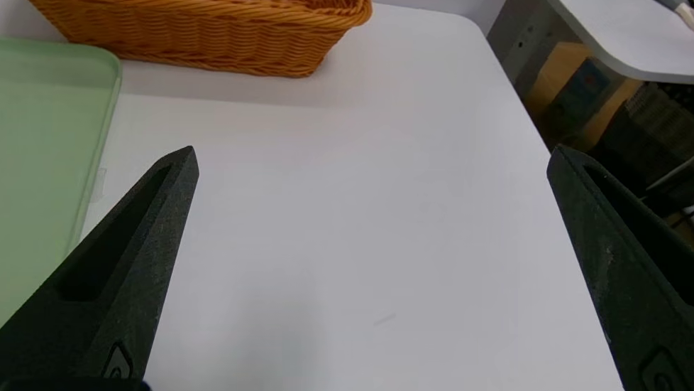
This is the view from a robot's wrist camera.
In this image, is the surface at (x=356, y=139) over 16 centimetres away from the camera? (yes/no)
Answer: Yes.
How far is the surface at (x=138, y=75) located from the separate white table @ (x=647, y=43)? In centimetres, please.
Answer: Around 68.8 centimetres.
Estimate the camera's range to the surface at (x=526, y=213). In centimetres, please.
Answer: Around 39.7 centimetres.
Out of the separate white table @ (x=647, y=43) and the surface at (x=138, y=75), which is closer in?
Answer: The surface at (x=138, y=75).
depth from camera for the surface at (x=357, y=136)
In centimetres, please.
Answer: Around 41.0 centimetres.
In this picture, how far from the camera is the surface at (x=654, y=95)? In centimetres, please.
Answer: Around 130.9 centimetres.
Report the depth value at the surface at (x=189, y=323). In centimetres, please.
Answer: Around 27.5 centimetres.
